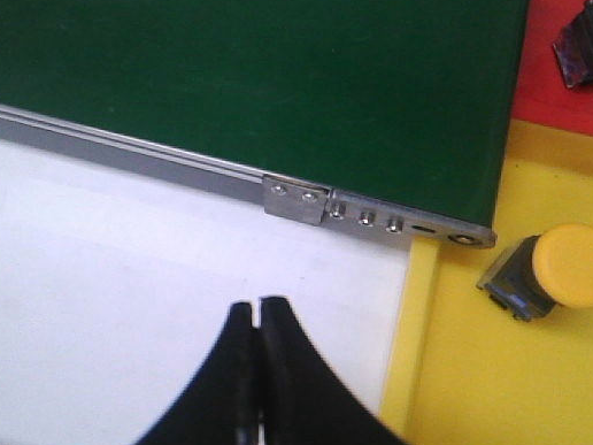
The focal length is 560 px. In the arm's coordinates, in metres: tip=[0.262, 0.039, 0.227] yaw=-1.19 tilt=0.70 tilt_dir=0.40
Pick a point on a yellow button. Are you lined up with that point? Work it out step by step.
Yellow button: pixel (576, 261)
Where the gripper would land, going straight down: (274, 374)
Offset right in the picture: about 0.135 m
Offset up in the picture: about 0.044 m
Picture right, in the arm's axes = (cos(yaw), sin(yaw)) = (cos(-1.19), sin(-1.19)) = (0.372, -0.928)
Picture up, in the arm's axes = (-sin(yaw), cos(yaw)) = (0.928, 0.372)
Move = offset right * picture right + offset up * picture up = 0.135 * (0.372, -0.928) + 0.044 * (0.928, 0.372) = (0.091, -0.109) m
Target = tip + move = (0.262, 0.039) + (0.091, -0.109) = (0.353, -0.070) m
Length of the move = sqrt(0.091^2 + (-0.109)^2) = 0.142 m
Lined up (within 0.02 m)? 0.142 >= 0.02, so no
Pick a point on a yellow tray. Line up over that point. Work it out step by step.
Yellow tray: pixel (497, 396)
Where the gripper would land, going straight down: (274, 374)
Offset right in the picture: about 0.119 m
Offset up in the picture: about -0.012 m
Picture right, in the arm's axes = (cos(yaw), sin(yaw)) = (cos(-1.19), sin(-1.19)) = (0.372, -0.928)
Picture up, in the arm's axes = (-sin(yaw), cos(yaw)) = (0.928, 0.372)
Move = offset right * picture right + offset up * picture up = 0.119 * (0.372, -0.928) + (-0.012) * (0.928, 0.372) = (0.033, -0.115) m
Target = tip + move = (0.262, 0.039) + (0.033, -0.115) = (0.295, -0.076) m
Length of the move = sqrt(0.033^2 + (-0.115)^2) = 0.120 m
Lined up before moving (within 0.02 m)? 0.120 >= 0.02, so no
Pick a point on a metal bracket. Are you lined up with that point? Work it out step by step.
Metal bracket: pixel (295, 200)
Where the gripper would land, going straight down: (274, 374)
Offset right in the picture: about 0.013 m
Offset up in the picture: about 0.084 m
Picture right, in the arm's axes = (cos(yaw), sin(yaw)) = (cos(-1.19), sin(-1.19)) = (0.372, -0.928)
Picture up, in the arm's axes = (-sin(yaw), cos(yaw)) = (0.928, 0.372)
Move = offset right * picture right + offset up * picture up = 0.013 * (0.372, -0.928) + 0.084 * (0.928, 0.372) = (0.083, 0.019) m
Target = tip + move = (0.262, 0.039) + (0.083, 0.019) = (0.345, 0.058) m
Length of the move = sqrt(0.083^2 + 0.019^2) = 0.085 m
Lined up (within 0.02 m)? 0.085 >= 0.02, so no
